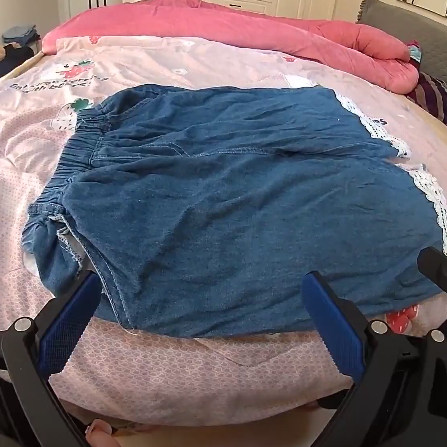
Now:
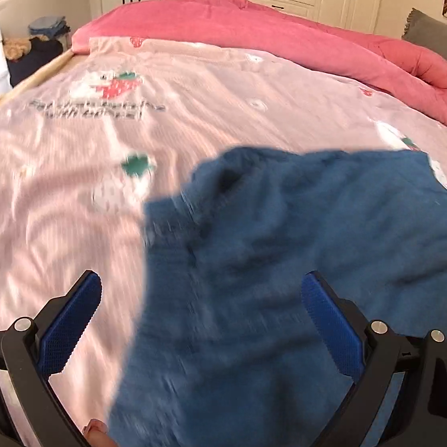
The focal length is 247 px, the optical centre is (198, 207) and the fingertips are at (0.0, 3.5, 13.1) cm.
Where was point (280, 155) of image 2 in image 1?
[178, 89]
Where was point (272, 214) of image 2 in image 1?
[162, 115]
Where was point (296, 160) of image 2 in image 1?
[190, 91]
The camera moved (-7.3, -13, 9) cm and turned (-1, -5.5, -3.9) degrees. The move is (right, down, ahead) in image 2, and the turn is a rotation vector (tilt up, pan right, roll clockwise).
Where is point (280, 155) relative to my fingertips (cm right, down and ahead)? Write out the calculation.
Match in image 1: (178, 89)
Lens distortion: too large to triangulate
Depth by eye ≈ 25.7 cm
Right of the camera ≈ 9.0 cm
Down from the camera ≈ -5.7 cm
Offset = (right, down, depth) - fingertips = (9.0, -5.7, 25.7) - (0.0, 3.5, 13.1) = (9.0, -9.2, 12.6) cm
Between the fingers? no
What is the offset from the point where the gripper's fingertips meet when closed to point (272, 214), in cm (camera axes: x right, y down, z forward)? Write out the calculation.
Match in image 1: (162, 115)
Lens distortion: too large to triangulate
Depth by eye ≈ 20.4 cm
Right of the camera ≈ 6.3 cm
Down from the camera ≈ 0.6 cm
Offset = (right, down, depth) - fingertips = (6.3, 0.6, 20.4) - (0.0, 3.5, 13.1) = (6.3, -2.9, 7.3) cm
Between the fingers? no
